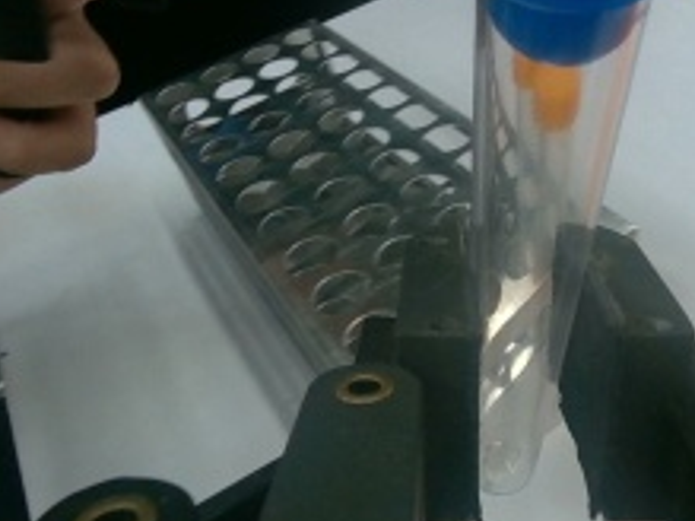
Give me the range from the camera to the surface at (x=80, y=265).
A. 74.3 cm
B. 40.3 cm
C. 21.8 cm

B

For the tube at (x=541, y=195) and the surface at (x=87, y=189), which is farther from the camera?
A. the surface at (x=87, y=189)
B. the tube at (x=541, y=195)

A

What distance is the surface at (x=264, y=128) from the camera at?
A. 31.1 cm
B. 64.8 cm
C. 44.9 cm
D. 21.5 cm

A

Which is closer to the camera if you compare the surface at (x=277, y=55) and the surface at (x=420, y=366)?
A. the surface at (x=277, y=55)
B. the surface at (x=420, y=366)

B

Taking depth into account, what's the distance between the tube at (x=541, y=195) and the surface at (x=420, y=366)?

2.4 cm

